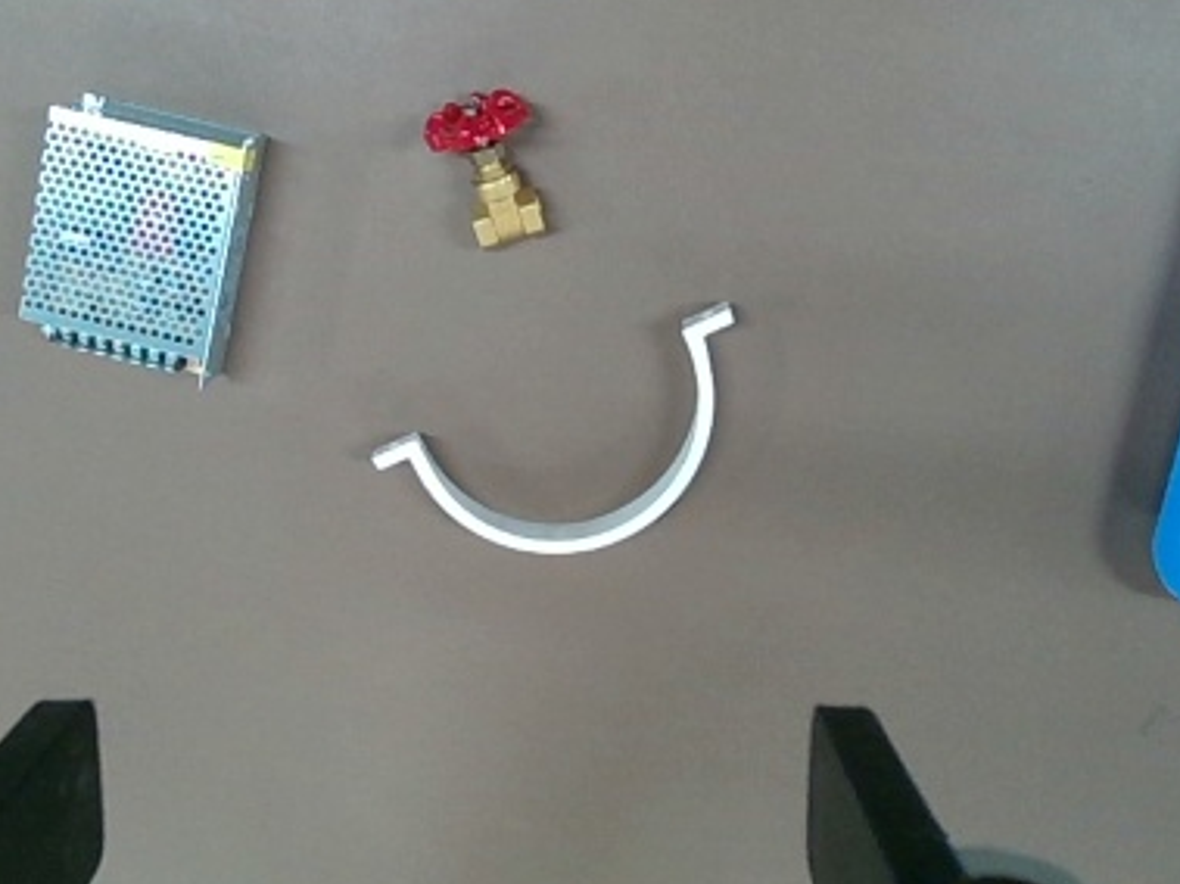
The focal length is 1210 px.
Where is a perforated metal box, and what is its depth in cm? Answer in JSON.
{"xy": [141, 191], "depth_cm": 59.6}
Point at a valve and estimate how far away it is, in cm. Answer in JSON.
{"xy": [468, 129], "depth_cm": 57.3}
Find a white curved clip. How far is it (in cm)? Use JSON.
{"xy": [543, 536], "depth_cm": 63.1}
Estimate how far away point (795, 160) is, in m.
0.607
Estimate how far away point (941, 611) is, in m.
0.645
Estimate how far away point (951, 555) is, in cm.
63.9
